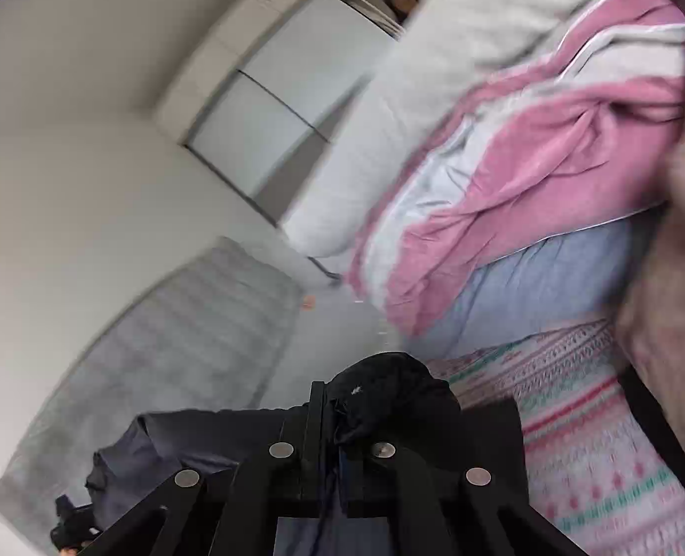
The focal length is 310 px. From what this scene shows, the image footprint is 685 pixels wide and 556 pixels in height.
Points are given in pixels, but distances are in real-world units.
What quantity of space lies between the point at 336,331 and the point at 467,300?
0.628m

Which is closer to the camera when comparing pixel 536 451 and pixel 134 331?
pixel 536 451

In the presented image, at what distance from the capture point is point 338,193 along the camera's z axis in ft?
1.501

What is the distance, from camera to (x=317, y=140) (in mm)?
2004

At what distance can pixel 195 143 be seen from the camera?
2122mm

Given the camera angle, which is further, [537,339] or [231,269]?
[231,269]

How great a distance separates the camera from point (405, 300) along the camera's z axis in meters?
0.471

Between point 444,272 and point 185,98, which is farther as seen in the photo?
point 185,98

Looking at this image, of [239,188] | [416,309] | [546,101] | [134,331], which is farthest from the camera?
[239,188]

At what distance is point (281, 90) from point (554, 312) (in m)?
2.159

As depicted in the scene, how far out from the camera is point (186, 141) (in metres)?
2.121

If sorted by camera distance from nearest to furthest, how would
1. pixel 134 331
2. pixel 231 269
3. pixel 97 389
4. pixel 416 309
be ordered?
pixel 416 309
pixel 97 389
pixel 134 331
pixel 231 269

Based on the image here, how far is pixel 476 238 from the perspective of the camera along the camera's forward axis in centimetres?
36.7

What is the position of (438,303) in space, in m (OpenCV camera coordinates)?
(0.149, 0.037, 0.462)

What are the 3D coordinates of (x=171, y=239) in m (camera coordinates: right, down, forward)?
(-0.926, -0.229, 1.486)

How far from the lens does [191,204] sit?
1.797 m

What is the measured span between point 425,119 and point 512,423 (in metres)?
0.400

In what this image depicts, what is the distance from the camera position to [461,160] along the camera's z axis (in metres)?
0.326

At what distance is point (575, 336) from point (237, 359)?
3.801ft

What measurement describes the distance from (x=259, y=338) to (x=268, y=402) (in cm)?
39.4

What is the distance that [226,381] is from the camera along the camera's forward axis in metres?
1.070

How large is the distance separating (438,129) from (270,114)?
79.20 inches

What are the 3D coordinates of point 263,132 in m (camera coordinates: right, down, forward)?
(-0.564, -1.079, 2.026)
